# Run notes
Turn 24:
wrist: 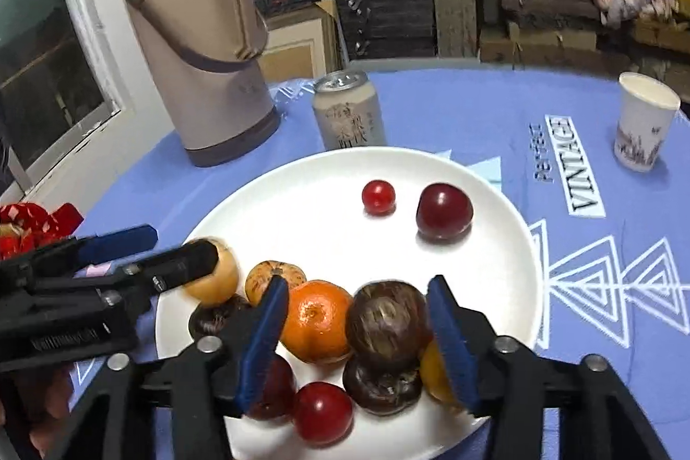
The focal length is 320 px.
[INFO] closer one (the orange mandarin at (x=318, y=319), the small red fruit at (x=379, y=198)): The orange mandarin
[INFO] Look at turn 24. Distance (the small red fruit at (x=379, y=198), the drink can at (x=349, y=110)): 89 millimeters
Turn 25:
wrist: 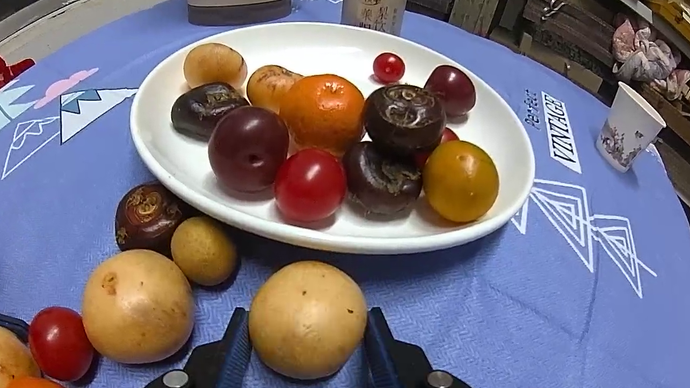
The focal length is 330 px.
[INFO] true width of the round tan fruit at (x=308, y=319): 39 millimeters
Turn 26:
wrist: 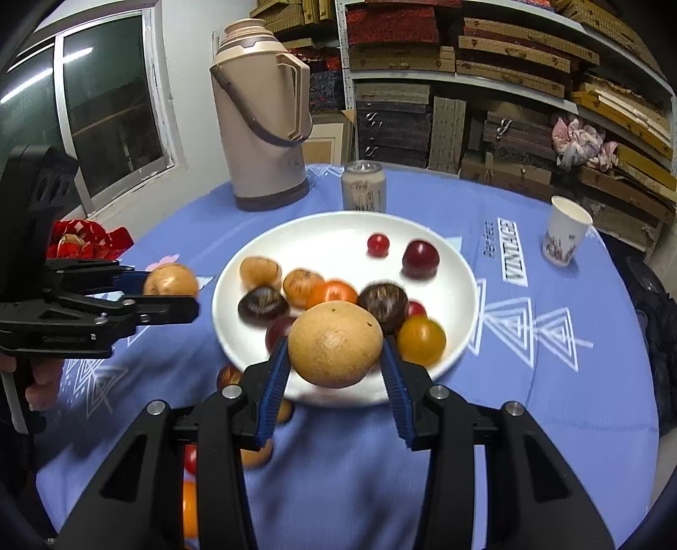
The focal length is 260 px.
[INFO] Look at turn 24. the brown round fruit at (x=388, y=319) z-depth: 138 millimeters
